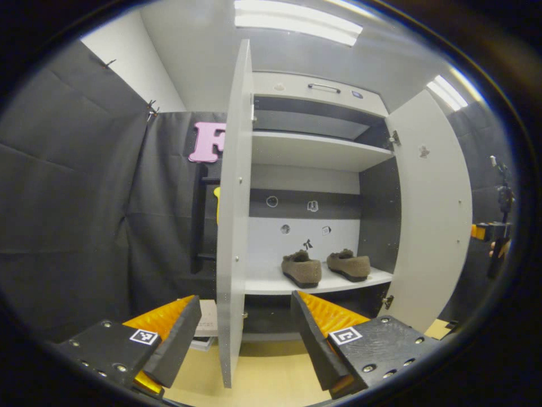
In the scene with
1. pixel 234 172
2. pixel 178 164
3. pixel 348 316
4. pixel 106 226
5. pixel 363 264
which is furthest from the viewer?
pixel 178 164

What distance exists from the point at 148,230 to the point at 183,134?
83.8cm

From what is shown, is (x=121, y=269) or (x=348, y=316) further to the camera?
(x=121, y=269)

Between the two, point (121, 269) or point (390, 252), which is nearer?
point (390, 252)

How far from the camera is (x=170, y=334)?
0.067m

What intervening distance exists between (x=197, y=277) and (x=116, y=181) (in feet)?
2.841

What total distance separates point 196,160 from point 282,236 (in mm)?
856

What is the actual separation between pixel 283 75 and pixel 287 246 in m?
0.816

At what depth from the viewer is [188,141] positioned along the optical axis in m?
1.163

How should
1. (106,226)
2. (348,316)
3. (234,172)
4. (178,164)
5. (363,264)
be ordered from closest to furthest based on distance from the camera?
(348,316) < (234,172) < (363,264) < (106,226) < (178,164)

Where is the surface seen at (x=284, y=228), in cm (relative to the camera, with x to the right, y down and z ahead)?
(6.1, 11.9, 76.7)

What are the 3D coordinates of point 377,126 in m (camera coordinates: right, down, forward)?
(0.482, -0.372, 0.624)

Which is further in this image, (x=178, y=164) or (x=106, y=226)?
(x=178, y=164)

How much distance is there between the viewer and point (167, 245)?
963 mm

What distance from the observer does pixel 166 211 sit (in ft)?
3.307

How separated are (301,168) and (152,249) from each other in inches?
39.91

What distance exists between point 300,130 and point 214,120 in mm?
849

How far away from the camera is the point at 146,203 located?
0.955 metres

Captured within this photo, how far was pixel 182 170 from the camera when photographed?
110.5cm

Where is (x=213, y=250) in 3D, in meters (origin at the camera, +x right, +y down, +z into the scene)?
(-0.356, 0.342, 1.066)

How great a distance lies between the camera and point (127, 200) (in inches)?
34.95

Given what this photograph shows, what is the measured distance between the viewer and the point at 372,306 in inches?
21.20

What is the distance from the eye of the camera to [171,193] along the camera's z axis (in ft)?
3.424
